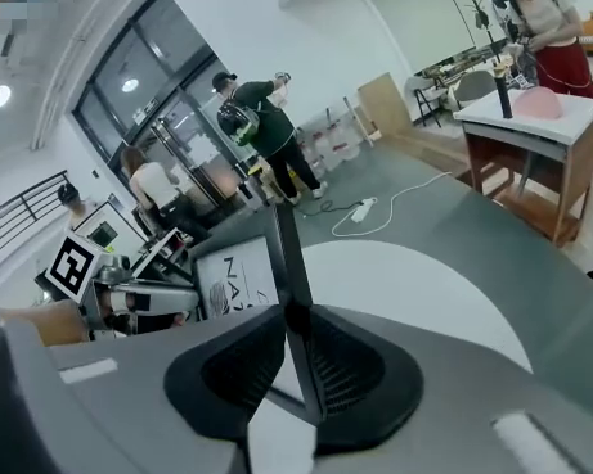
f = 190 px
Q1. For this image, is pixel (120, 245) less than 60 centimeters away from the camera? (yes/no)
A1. No.

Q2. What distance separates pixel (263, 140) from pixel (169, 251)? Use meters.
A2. 3.272 meters.

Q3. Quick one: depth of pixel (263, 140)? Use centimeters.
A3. 176.1 centimeters.

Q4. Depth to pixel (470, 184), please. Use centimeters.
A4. 109.9 centimeters.

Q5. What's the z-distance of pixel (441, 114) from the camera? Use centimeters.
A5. 227.5 centimeters.

